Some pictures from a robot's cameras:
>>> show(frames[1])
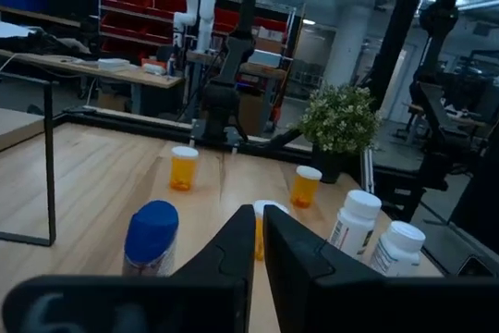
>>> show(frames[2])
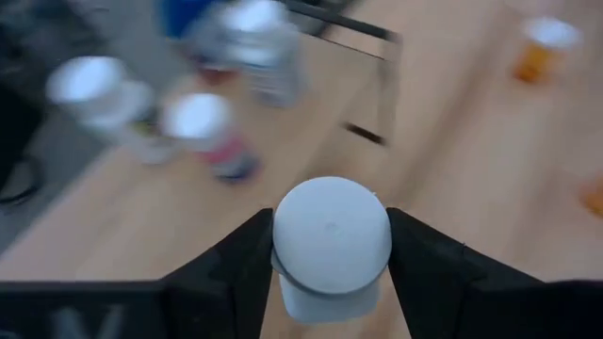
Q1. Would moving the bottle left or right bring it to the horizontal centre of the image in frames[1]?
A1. Left.

